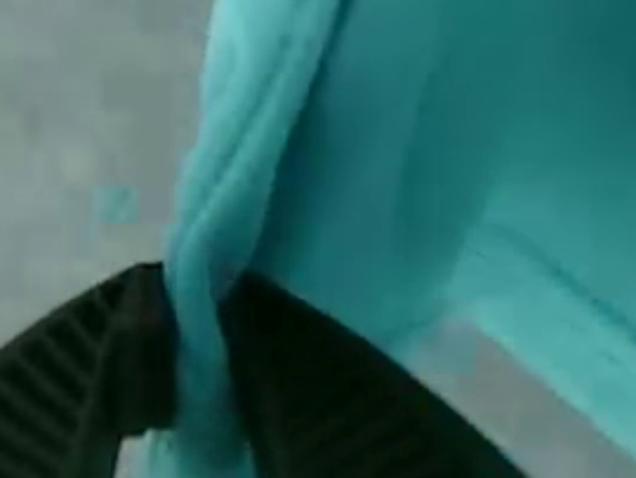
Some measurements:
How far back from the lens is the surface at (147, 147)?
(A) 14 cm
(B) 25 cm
B
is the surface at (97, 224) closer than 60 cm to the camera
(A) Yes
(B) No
A
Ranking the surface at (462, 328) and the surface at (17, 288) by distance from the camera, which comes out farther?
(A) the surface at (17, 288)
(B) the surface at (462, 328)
A
